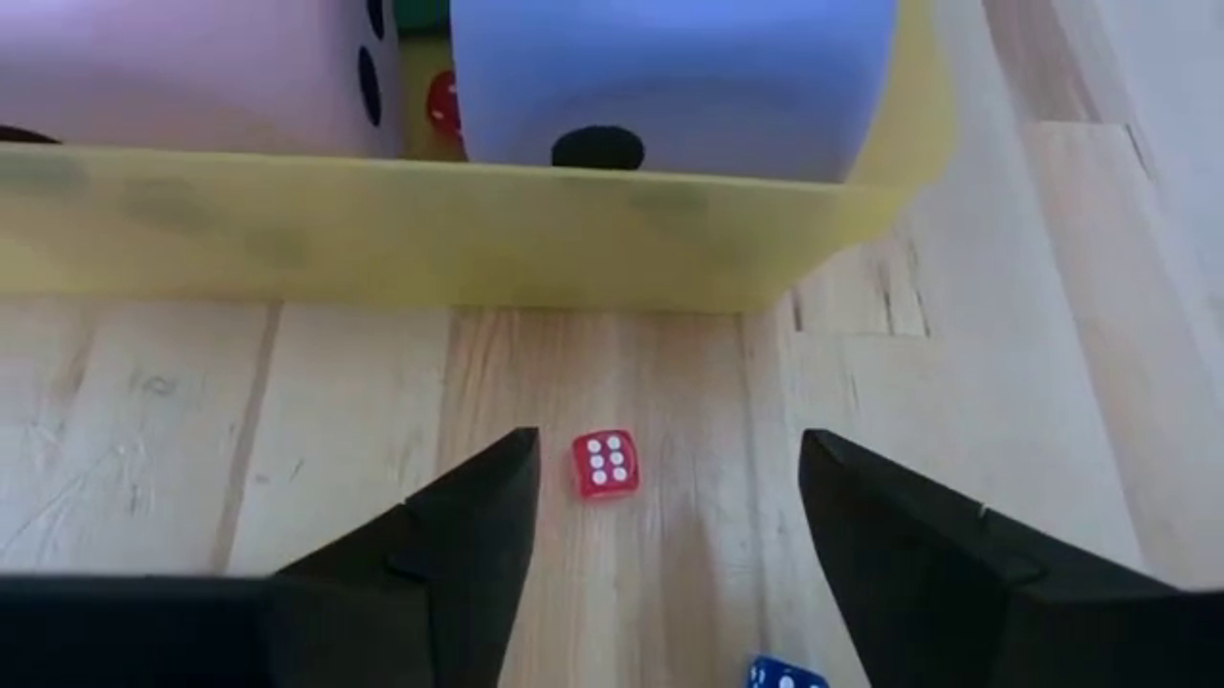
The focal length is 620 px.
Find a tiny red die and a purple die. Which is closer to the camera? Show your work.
Tiny red die: pixel (607, 465), depth: about 14.0 cm
Purple die: pixel (670, 79), depth: about 10.0 cm
Depths: 10.0 < 14.0
Closer to the camera: purple die
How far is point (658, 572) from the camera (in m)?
0.144
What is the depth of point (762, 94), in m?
0.103
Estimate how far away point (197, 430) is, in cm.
14.8
